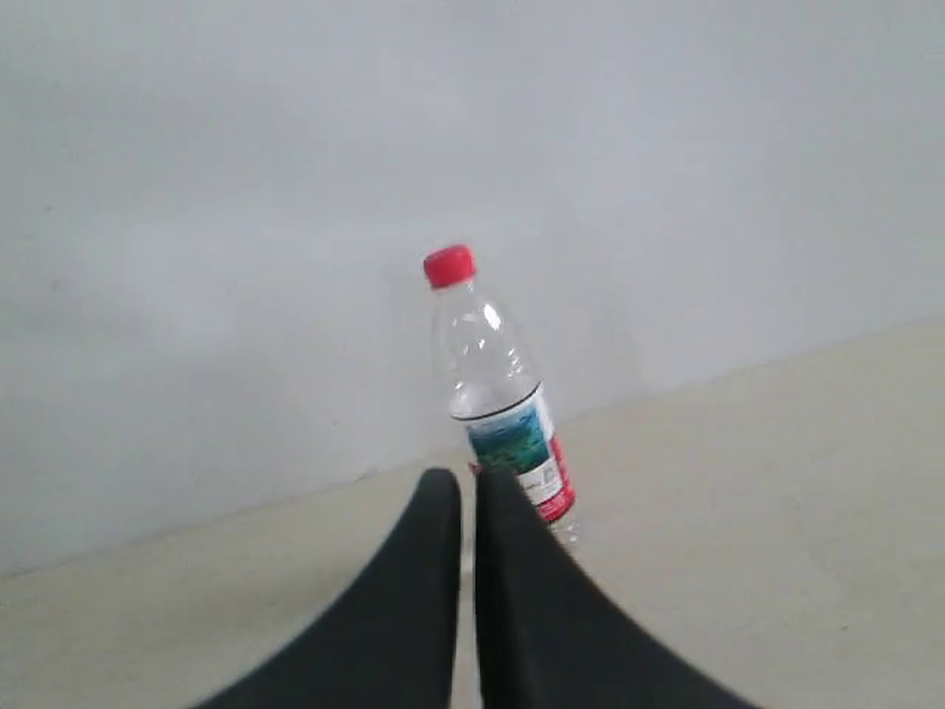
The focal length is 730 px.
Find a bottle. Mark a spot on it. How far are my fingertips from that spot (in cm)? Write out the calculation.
Where the fingertips would meet: at (466, 516), depth ~ 12.0 cm
Bottle: at (483, 361), depth ~ 47.2 cm
Forward = object depth - fingertip depth = 47.2 - 12.0 = 35.2 cm
Right of the fingertips ~ 0.9 cm
Down from the fingertips ~ -0.7 cm
Distance = sqrt(forward**2 + right**2 + down**2) = sqrt(35.2**2 + 0.9**2 + (-0.7)**2) = 35.2 cm
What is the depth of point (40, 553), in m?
0.789
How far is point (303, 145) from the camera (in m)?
0.629
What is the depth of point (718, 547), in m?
0.467
